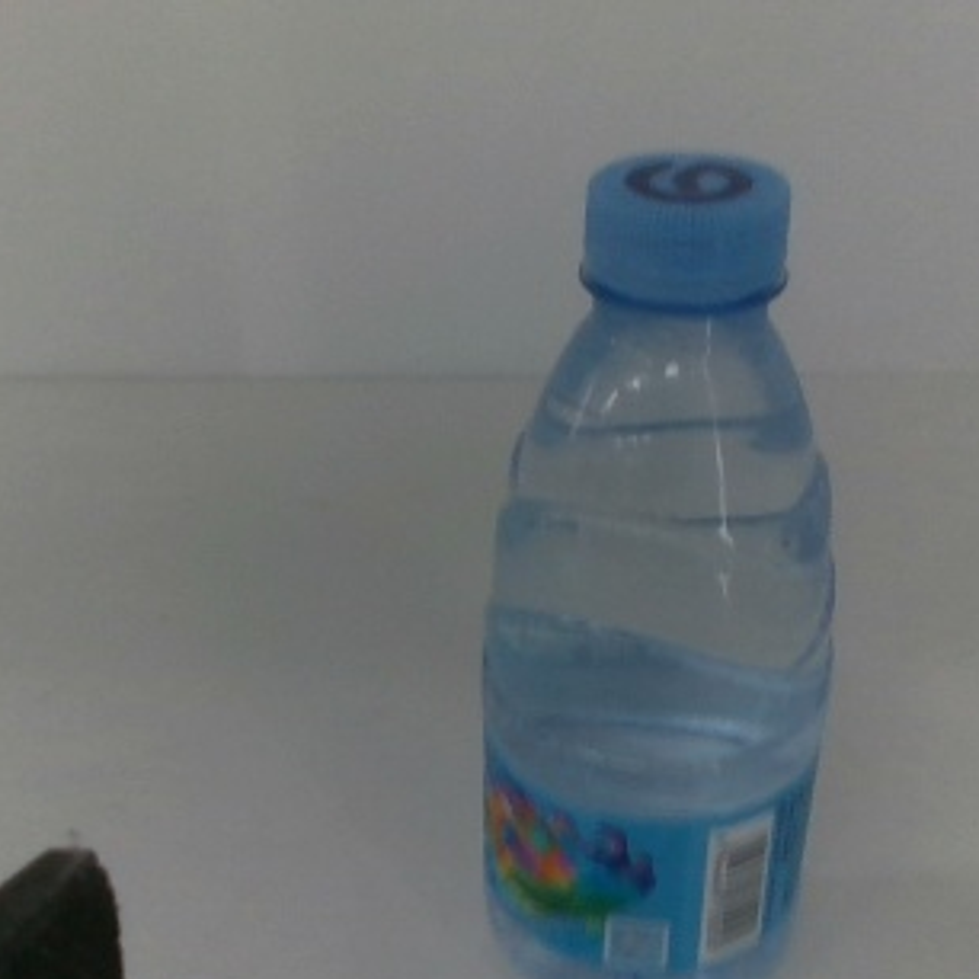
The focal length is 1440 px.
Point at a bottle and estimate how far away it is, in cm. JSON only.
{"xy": [660, 609], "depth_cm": 24.9}
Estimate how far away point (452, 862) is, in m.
0.346
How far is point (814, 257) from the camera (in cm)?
52.9
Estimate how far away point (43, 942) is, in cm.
10.0
